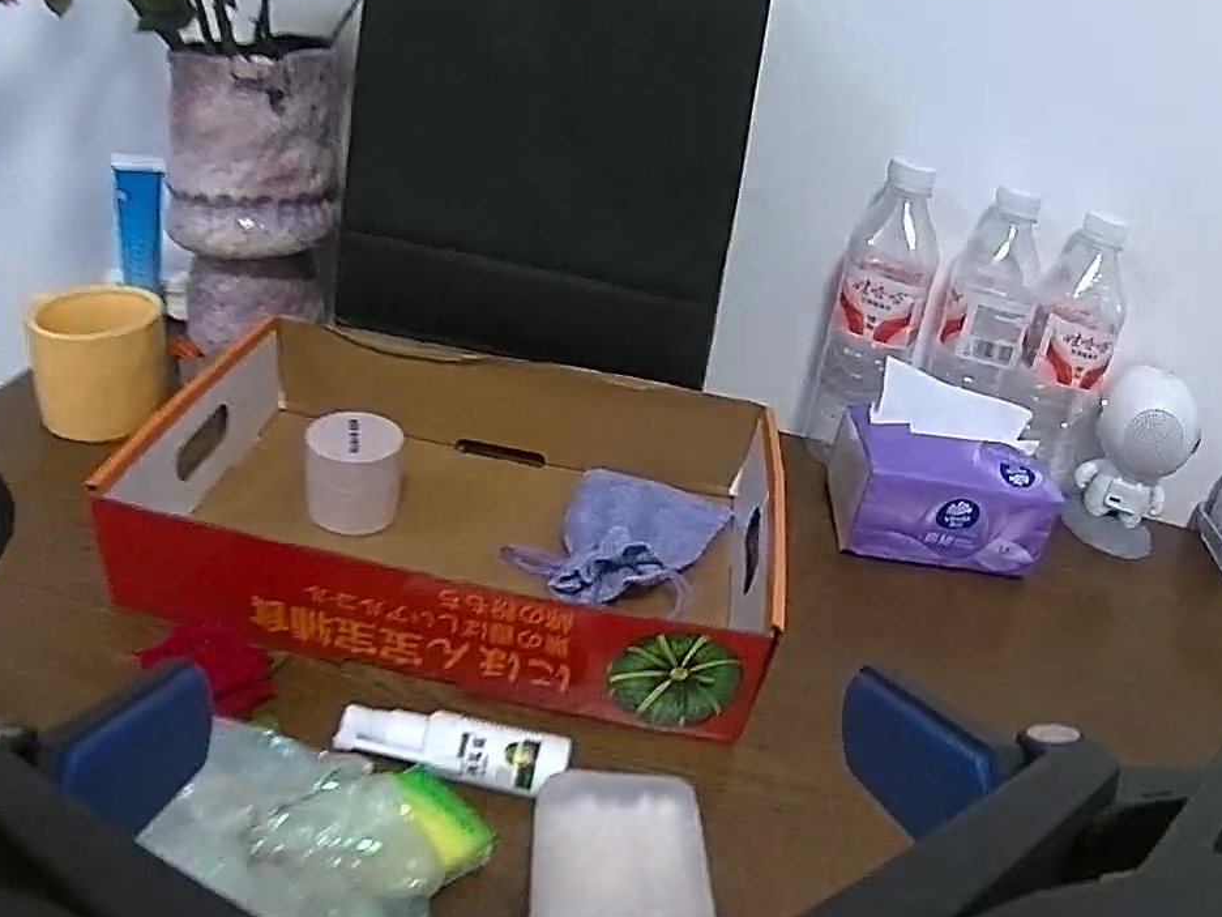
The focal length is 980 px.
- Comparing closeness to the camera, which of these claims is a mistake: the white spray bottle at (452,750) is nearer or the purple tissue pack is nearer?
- the purple tissue pack is nearer
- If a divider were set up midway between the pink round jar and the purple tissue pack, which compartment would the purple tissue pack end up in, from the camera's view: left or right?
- right
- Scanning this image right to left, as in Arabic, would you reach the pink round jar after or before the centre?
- after
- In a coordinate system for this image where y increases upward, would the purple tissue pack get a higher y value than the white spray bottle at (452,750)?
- yes
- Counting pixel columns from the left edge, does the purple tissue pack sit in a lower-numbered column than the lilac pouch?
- no
